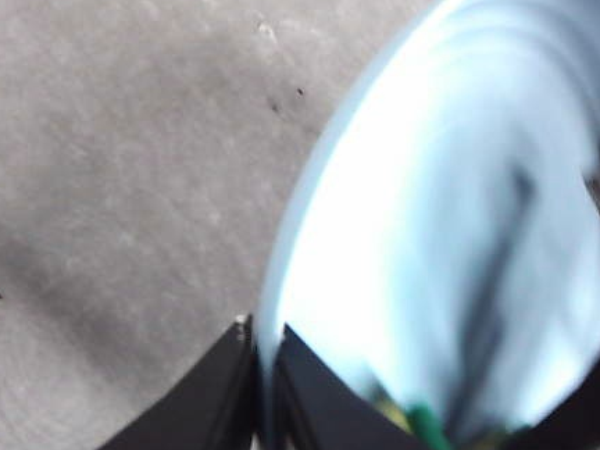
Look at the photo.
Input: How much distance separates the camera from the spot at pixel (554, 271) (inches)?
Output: Roughly 8.1 inches
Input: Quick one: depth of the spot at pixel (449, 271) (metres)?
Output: Roughly 0.187 metres
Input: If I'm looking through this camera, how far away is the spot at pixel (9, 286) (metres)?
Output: Roughly 0.284 metres
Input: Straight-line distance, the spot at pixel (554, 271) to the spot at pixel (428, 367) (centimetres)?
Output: Roughly 5.7 centimetres
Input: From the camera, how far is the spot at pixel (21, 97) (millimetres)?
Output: Roughly 313 millimetres
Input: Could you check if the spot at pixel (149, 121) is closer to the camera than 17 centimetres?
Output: No
